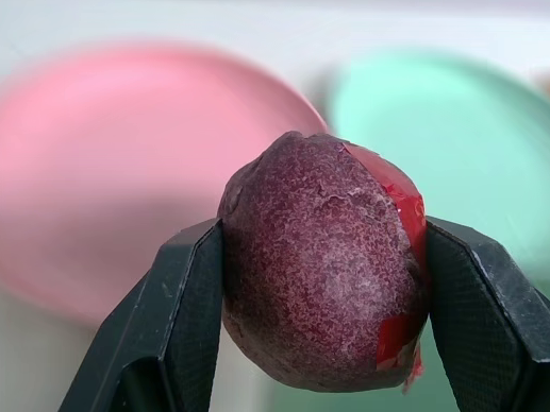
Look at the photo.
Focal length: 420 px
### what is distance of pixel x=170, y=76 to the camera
10.6 inches

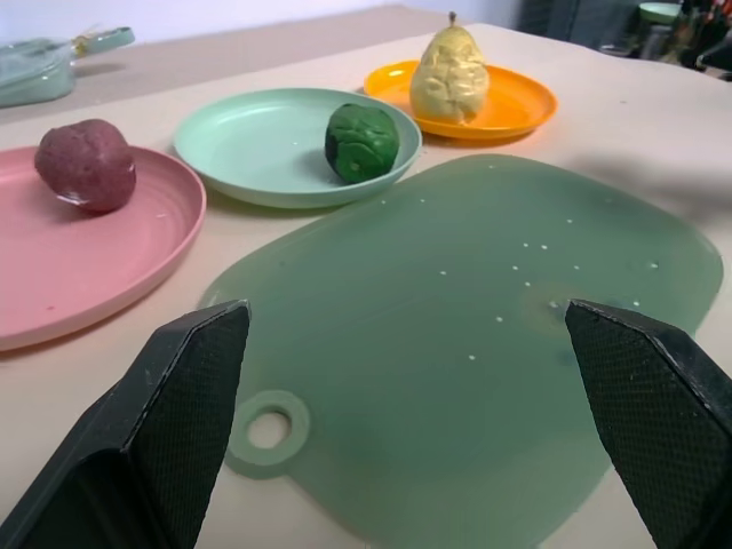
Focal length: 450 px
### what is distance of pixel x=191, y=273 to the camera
10.1 inches

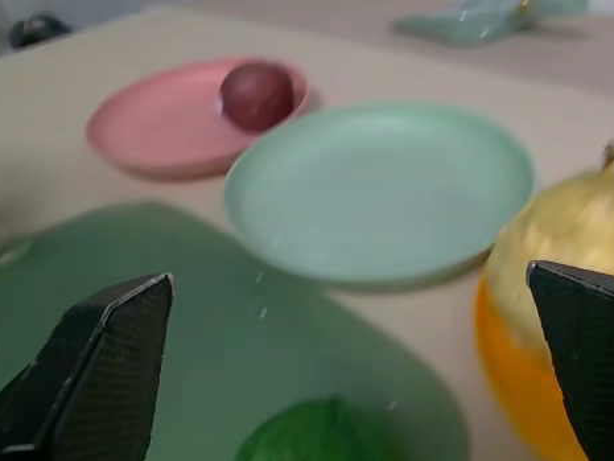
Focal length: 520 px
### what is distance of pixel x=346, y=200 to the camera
13.4 inches

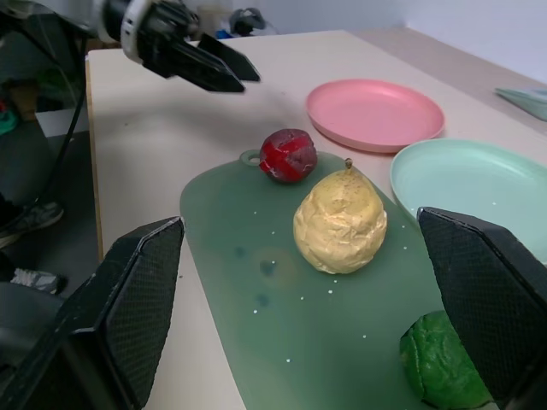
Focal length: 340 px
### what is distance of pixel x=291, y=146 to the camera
13.4 inches

